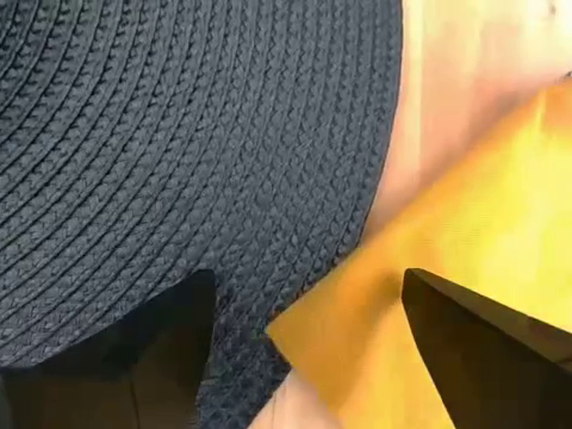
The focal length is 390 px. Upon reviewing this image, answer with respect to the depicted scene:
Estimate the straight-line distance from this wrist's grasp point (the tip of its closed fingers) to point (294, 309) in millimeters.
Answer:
10

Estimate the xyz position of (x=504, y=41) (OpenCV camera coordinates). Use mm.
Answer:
(83, -66, 148)

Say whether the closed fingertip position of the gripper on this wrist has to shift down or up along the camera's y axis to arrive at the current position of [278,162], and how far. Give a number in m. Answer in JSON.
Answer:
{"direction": "up", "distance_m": 0.035}

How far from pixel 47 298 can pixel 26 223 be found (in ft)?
0.067

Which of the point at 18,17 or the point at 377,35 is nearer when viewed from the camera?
the point at 18,17

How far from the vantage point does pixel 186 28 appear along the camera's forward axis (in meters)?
0.115

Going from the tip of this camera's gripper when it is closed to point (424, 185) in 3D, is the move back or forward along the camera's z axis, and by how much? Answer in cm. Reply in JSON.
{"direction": "forward", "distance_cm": 2.2}

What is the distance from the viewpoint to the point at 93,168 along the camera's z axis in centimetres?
10.4

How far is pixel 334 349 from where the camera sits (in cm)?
10.9

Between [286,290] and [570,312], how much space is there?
0.310 feet

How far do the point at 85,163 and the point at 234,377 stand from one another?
0.237 ft

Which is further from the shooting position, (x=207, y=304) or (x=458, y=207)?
(x=458, y=207)

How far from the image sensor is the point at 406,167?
5.13 inches

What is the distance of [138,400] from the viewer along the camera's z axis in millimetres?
58

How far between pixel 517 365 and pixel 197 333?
2.46 inches

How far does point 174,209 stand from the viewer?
109 millimetres

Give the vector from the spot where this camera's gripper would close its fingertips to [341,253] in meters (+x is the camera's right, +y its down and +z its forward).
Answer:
(0.010, -0.007, 0.010)

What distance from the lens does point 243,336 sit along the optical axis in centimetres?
10.9

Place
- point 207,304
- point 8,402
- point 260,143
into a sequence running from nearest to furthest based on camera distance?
point 8,402 < point 207,304 < point 260,143

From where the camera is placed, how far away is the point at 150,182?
0.355ft

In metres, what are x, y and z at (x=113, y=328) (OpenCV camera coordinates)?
(-0.031, 0.020, 0.067)

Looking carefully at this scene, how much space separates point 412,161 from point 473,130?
1.12 inches

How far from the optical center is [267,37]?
12.1 cm

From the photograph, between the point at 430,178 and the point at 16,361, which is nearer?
the point at 16,361

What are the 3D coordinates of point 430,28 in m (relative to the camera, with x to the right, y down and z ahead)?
(0.052, -0.067, 0.140)

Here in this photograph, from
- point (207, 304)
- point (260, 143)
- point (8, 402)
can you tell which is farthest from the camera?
point (260, 143)
